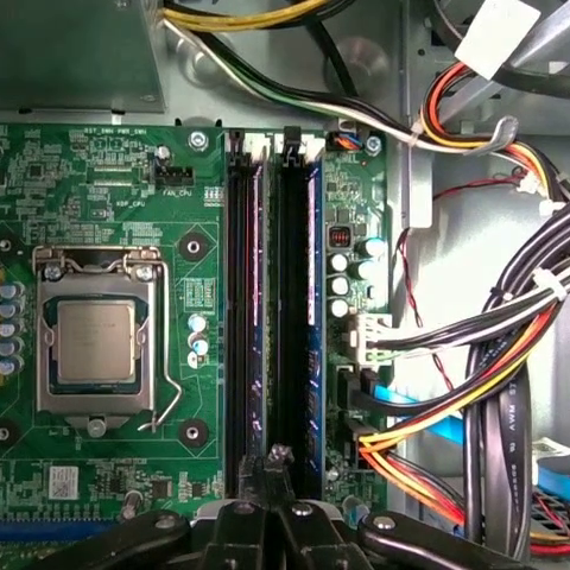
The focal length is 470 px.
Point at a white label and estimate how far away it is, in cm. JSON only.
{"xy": [64, 477], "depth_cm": 18.7}
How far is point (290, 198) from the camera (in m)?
0.185
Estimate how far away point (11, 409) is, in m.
0.186
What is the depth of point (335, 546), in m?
0.088
